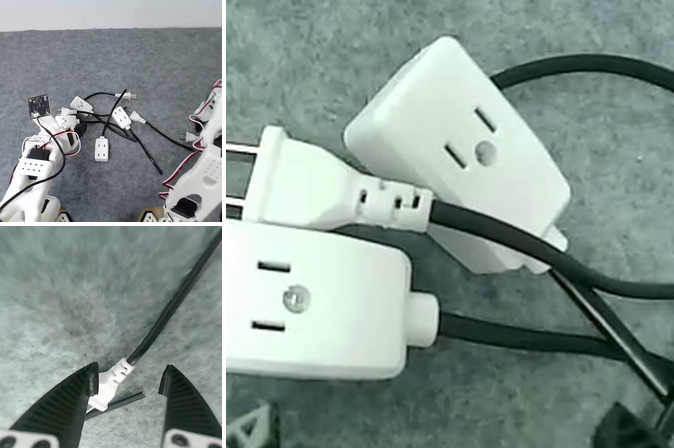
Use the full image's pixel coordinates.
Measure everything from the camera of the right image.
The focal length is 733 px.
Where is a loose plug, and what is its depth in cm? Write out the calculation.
Position in the image: (288, 179)
Opposite edges: (303, 227), (324, 149)
Apparent size = √((324 - 303)² + (227 - 149)²) = 81 px
Actual size ≈ 1.8 cm
Depth = focal length · actual size / apparent size = 733 · 1.8 / 81 = 16.3 cm
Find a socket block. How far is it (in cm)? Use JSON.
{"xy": [288, 298], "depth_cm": 14.9}
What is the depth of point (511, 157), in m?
0.167
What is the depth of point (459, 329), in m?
0.168
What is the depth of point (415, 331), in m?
0.157
